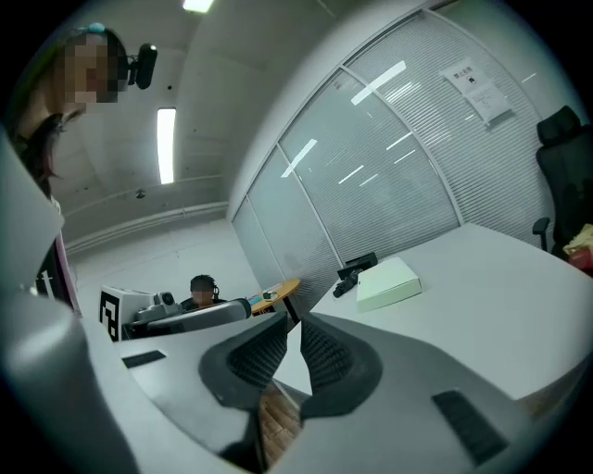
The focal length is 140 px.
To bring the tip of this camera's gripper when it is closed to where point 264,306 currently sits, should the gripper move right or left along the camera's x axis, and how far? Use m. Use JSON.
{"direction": "left", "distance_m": 0.278}

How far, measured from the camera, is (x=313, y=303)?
1.786 meters

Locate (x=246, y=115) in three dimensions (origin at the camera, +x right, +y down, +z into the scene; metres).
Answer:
(-0.724, -1.800, 1.554)

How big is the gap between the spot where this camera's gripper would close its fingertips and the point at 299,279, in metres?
1.798

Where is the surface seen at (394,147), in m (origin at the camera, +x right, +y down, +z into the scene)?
(0.672, -0.640, 0.748)

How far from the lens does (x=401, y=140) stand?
0.695 m

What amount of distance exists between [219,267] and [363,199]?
8.774 feet

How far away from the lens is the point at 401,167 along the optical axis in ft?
2.502

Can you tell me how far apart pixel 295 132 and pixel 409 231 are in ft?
4.590

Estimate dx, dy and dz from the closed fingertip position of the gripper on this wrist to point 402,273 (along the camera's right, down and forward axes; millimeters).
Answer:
(427, 82, 366)

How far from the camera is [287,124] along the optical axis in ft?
4.054

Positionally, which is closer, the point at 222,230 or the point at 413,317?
the point at 413,317

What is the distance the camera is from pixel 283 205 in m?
1.668

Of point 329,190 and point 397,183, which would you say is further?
point 329,190

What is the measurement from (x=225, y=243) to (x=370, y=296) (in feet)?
9.354

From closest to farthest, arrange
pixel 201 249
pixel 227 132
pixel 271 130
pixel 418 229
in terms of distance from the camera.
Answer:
1. pixel 418 229
2. pixel 271 130
3. pixel 227 132
4. pixel 201 249

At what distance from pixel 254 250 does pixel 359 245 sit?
1.845 m

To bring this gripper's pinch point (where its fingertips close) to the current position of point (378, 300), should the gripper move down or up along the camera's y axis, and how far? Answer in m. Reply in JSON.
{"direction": "down", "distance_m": 0.160}

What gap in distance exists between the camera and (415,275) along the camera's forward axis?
39.9 centimetres

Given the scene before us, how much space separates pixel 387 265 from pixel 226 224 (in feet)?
9.868

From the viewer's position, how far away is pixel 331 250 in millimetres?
1378

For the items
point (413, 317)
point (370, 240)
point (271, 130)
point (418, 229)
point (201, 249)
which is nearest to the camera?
point (413, 317)

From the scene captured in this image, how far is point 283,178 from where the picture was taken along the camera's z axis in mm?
1538

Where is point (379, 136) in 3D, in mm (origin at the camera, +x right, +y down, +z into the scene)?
(591, -743, 783)

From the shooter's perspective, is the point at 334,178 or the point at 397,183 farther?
the point at 334,178

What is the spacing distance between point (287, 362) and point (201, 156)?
10.026ft

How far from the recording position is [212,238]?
2.618 m
